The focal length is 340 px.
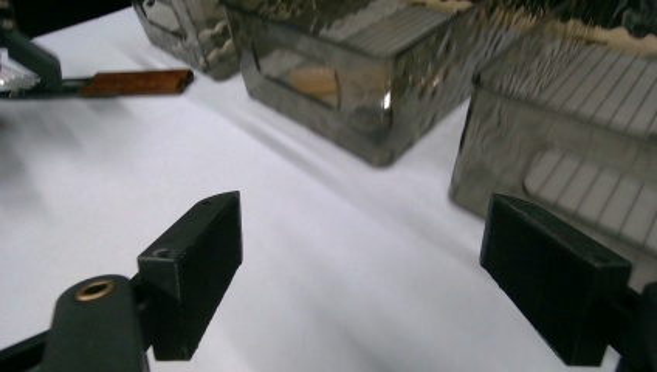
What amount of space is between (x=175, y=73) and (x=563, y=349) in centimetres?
33.4

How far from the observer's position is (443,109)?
0.24m

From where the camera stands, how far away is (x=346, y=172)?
21.7 cm

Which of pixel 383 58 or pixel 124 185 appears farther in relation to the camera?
pixel 124 185

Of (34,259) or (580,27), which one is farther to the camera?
(580,27)

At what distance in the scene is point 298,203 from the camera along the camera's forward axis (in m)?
0.20

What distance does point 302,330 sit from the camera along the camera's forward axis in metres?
0.15

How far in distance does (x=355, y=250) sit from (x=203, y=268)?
11.3cm

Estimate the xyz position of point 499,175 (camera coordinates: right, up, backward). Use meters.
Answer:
(0.081, 0.005, -0.159)

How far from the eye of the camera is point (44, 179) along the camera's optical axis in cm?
24.0

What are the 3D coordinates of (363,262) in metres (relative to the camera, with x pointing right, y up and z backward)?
(0.018, -0.039, -0.173)

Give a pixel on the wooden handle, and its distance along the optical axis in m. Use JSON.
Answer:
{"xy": [135, 81], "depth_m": 0.307}

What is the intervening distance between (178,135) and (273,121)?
0.243 ft

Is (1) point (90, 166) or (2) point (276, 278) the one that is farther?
(1) point (90, 166)

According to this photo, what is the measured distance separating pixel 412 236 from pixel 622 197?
121 millimetres

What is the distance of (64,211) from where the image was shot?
0.22 meters

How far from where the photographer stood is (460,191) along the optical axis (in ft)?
0.60

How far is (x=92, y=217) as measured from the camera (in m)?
0.21
